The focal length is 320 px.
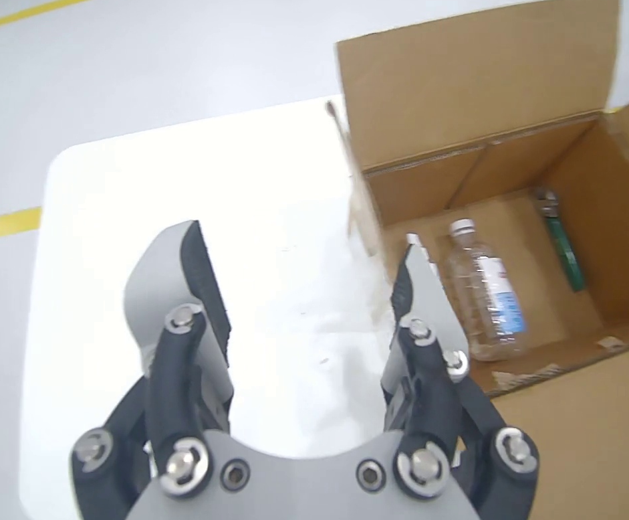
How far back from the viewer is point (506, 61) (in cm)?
29.7

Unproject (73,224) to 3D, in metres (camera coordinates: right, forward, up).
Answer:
(-0.401, 0.507, 0.058)

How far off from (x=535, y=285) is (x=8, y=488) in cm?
149.6

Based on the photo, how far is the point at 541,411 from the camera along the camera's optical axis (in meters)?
0.248

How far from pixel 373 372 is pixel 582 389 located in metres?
0.225

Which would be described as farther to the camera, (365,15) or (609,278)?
(365,15)

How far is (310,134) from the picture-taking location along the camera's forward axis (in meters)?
0.543

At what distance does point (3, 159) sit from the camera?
130.6cm

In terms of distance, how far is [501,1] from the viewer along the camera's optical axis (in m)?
1.489

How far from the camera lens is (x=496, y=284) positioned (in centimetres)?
38.3

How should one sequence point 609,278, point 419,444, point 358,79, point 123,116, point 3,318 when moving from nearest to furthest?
point 419,444 < point 358,79 < point 609,278 < point 3,318 < point 123,116

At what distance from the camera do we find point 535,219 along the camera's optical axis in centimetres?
47.1

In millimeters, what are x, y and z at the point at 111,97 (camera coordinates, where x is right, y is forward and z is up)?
(-938, 1392, 750)

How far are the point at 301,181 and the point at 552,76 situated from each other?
0.341 m

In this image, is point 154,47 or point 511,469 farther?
point 154,47

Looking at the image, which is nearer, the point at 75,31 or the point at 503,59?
the point at 503,59

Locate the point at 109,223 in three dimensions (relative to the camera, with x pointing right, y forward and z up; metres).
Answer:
(-0.335, 0.505, 0.060)

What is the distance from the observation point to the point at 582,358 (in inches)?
10.88

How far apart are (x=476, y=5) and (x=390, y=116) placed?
1.778 m

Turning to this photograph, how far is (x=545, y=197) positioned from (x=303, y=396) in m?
0.441

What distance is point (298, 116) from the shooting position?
55.6cm

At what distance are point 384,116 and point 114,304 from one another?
450 mm

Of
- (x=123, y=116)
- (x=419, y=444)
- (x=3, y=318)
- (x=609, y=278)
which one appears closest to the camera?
(x=419, y=444)
